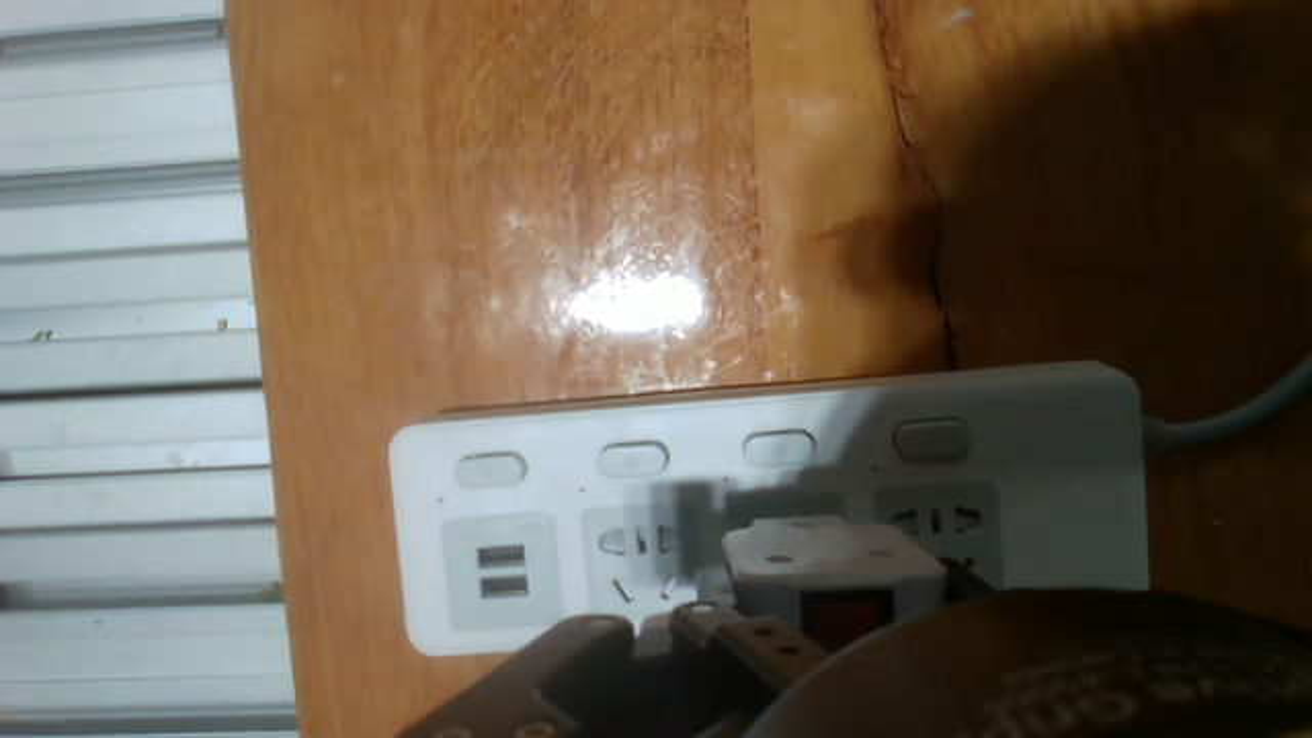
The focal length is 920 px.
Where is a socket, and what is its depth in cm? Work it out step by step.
Position in the image: (499, 546)
Endpoints: (497, 517), (506, 628)
Apparent size = √((506 − 497)² + (628 − 517)²) = 111 px
Physical size ≈ 3.3 cm
Depth = focal length × physical size ÷ apparent size = 920 × 3.3 ÷ 111 = 27.4 cm
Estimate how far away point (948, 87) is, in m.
0.284
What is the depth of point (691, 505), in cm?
26.9
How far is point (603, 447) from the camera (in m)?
0.270
